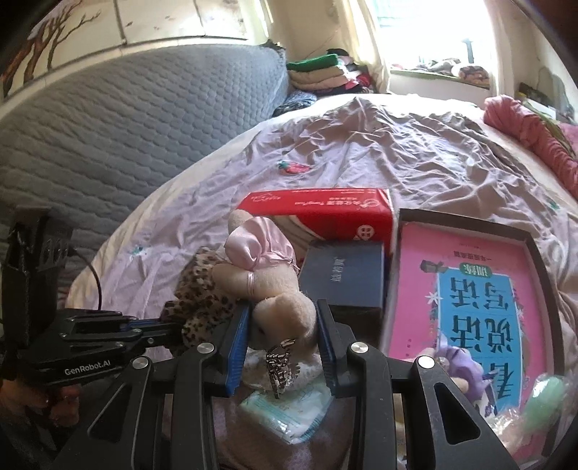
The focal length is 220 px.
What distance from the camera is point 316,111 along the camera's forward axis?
0.98 metres

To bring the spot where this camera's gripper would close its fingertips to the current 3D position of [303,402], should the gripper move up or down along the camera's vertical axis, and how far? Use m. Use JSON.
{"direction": "down", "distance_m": 0.075}

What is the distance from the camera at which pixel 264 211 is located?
0.24m

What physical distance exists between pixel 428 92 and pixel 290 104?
2.02 meters

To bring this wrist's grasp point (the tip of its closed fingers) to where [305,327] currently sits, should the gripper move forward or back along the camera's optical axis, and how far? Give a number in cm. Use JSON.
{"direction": "back", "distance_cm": 3.2}

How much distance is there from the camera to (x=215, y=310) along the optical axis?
160mm

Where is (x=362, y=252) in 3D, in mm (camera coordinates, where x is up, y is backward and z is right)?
(-5, -193, 70)

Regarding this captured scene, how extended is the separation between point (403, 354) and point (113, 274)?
0.46 m

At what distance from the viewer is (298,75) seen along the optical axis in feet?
4.69

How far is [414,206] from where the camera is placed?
307 mm

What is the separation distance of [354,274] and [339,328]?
0.09 m

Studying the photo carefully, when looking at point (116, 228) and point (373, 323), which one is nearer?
point (373, 323)

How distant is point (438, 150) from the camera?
0.44 m

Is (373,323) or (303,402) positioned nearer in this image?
(303,402)

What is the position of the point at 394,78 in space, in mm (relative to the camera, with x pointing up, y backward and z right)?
(2024, -1855, 1316)

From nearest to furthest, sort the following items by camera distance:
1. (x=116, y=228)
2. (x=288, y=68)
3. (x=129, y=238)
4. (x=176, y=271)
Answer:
(x=176, y=271), (x=129, y=238), (x=116, y=228), (x=288, y=68)

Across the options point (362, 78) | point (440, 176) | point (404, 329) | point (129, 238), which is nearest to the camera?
point (404, 329)

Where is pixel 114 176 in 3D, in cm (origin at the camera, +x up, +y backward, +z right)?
(20.2, -47.4, -48.2)

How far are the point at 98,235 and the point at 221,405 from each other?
54.7 centimetres

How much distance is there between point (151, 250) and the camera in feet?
1.20

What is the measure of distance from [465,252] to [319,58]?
1886 millimetres

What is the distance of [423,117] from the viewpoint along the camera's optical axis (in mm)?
596

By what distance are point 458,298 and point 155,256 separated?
1.461ft

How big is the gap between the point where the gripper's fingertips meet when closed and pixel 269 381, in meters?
0.07

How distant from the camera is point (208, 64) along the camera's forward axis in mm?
737

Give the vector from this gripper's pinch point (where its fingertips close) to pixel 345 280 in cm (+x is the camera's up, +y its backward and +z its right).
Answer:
(1.0, -4.6, 4.8)
